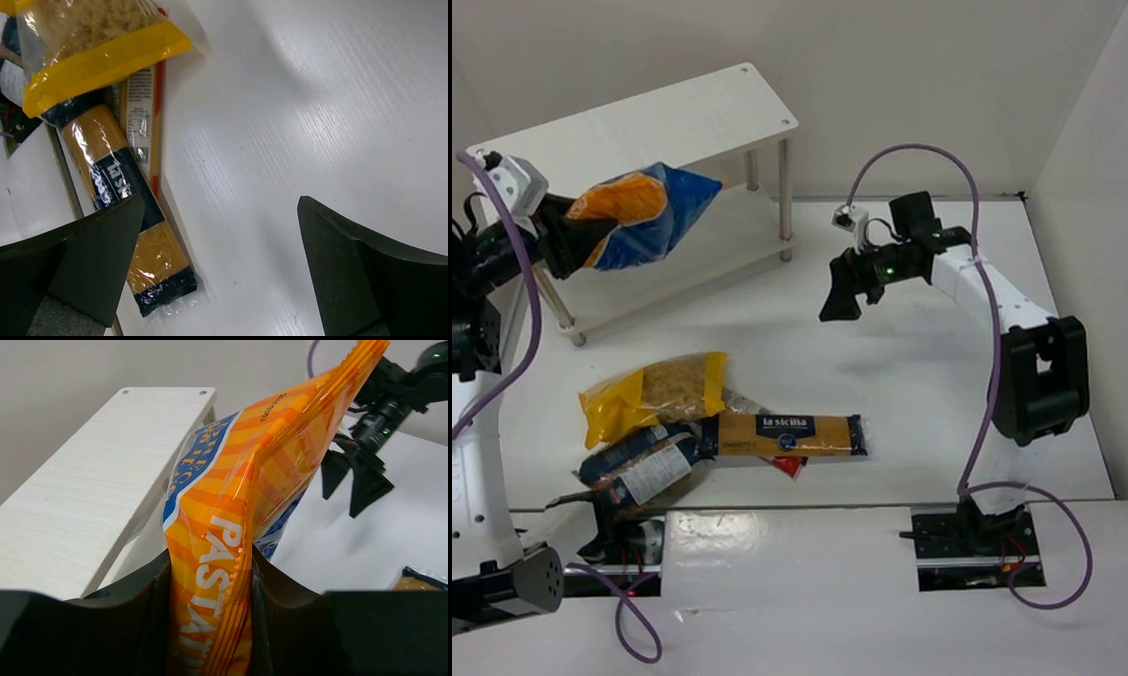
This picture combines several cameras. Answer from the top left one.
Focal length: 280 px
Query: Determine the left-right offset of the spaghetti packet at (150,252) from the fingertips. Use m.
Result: Best guess: 0.09 metres left.
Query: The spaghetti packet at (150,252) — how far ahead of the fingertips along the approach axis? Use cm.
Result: I'd say 5 centimetres.
